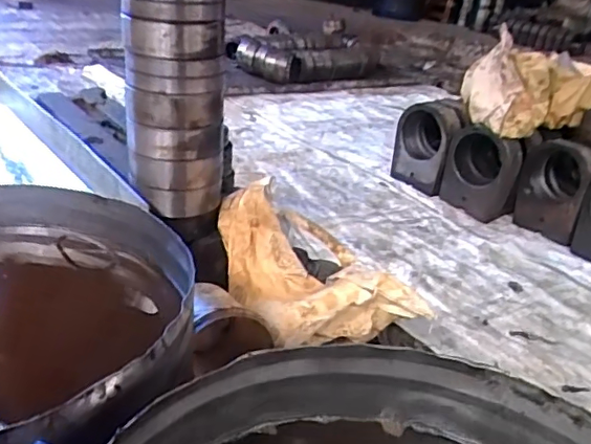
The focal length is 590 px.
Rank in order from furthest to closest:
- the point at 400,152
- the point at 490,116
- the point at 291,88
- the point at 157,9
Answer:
the point at 291,88
the point at 400,152
the point at 490,116
the point at 157,9

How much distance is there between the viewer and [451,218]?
151.7cm

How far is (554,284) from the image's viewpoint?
1.333 metres

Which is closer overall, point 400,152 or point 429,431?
point 429,431

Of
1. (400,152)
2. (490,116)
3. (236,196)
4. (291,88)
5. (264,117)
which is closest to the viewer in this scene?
(236,196)

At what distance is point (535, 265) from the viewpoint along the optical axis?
1.387m

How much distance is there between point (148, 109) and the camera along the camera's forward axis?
99.1 centimetres

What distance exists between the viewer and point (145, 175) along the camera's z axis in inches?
42.51

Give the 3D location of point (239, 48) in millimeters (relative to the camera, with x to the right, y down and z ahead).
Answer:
(-221, -684, 2312)

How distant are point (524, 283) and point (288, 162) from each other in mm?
728

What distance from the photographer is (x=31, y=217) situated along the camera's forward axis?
2.825ft

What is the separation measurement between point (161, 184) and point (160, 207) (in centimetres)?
5.4

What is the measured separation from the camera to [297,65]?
204.8 cm

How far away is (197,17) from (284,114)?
99.6 centimetres

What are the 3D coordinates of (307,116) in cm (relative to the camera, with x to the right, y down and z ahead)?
(3.9, -34.1, 189.9)

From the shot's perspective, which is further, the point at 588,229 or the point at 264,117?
the point at 264,117

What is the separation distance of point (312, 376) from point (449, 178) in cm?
106.3

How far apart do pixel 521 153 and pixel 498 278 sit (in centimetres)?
33.3

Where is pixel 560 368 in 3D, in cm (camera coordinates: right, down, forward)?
(50.5, 27.9, 111.9)

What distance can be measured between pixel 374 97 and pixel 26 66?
1.464 metres

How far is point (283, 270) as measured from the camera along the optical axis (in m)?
1.056

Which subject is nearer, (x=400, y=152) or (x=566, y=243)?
(x=566, y=243)

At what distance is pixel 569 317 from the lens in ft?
4.109
